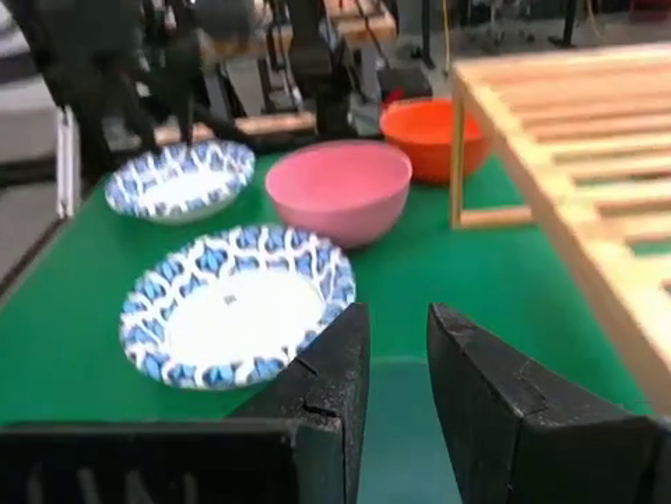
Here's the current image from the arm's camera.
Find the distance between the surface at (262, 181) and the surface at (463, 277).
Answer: 0.330m
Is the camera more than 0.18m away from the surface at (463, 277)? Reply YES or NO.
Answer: YES
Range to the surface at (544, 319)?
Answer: 0.361m
